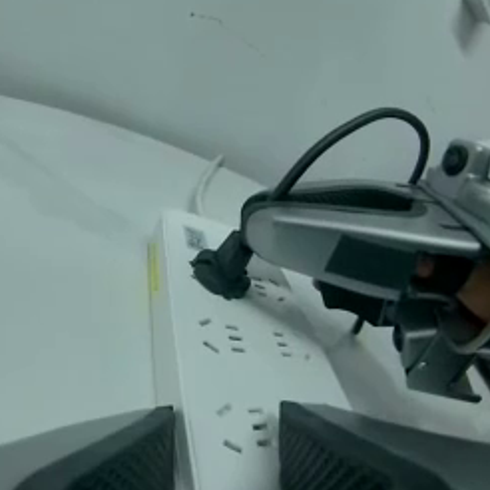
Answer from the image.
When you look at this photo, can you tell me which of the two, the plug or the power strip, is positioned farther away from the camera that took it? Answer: plug
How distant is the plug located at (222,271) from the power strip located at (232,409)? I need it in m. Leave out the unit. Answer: 0.061
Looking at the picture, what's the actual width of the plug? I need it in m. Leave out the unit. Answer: 0.026
